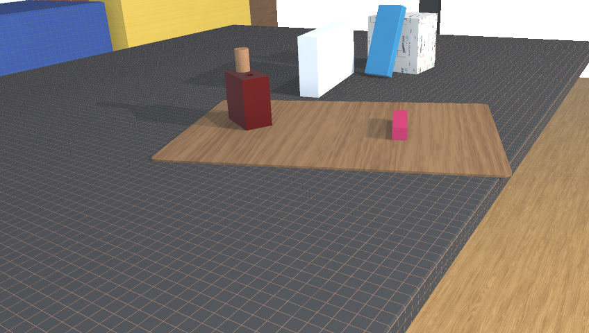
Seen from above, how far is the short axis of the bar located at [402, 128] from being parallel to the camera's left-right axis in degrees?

About 12 degrees.

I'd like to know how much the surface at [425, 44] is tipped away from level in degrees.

About 90 degrees.

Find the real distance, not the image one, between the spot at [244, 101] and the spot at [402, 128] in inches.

About 8.9 in.

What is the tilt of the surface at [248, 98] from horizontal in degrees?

About 90 degrees.

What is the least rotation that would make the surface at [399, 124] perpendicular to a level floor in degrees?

About 89 degrees.

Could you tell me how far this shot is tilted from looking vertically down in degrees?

About 67 degrees.

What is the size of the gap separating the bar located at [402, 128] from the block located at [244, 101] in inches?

About 6.9 in.

